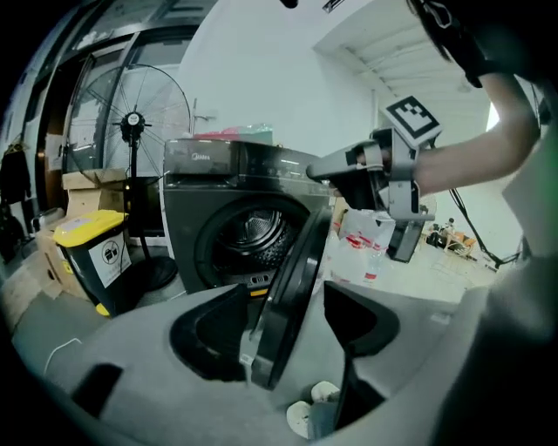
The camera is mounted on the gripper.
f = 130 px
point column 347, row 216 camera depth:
59.9 inches
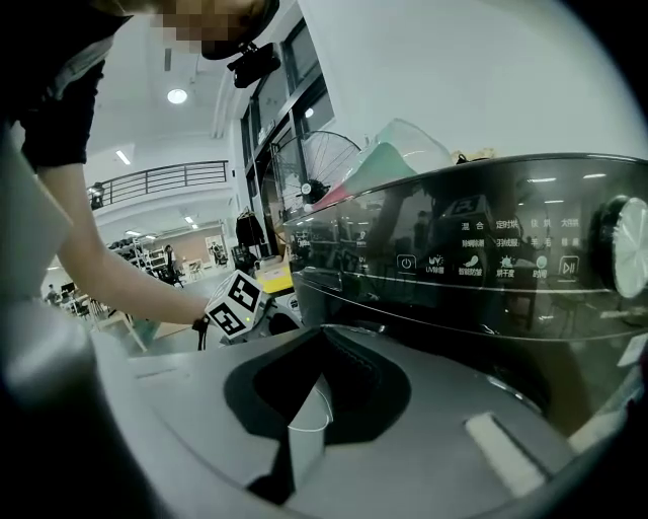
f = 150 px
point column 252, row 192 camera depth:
149.1 inches
